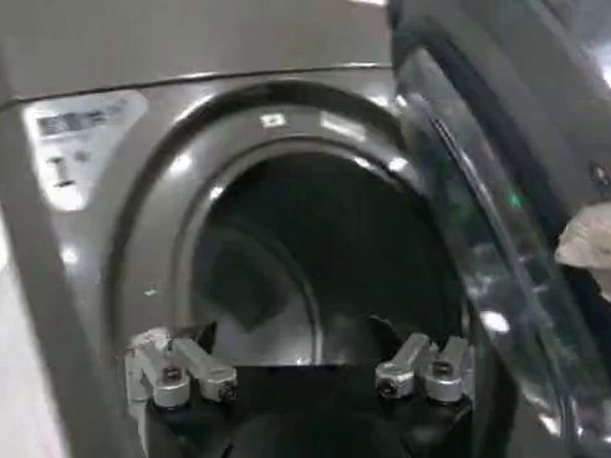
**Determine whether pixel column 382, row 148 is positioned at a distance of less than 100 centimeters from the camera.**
Yes.

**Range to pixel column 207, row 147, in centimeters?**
~47.2 centimeters.

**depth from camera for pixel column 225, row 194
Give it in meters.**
~0.470 meters.

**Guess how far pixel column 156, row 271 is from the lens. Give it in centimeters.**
~40.6 centimeters.

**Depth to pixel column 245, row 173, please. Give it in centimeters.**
~49.1 centimeters.

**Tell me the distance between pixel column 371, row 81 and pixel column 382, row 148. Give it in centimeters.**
~14.8 centimeters.

